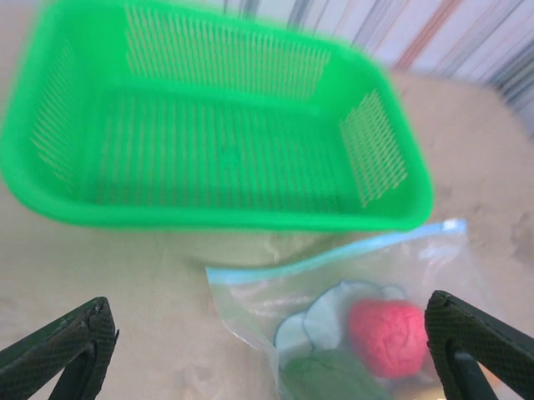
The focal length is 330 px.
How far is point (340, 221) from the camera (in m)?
0.274
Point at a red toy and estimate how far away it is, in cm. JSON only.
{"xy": [386, 328], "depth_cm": 27.9}
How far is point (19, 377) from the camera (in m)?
0.060
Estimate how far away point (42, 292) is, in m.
0.262
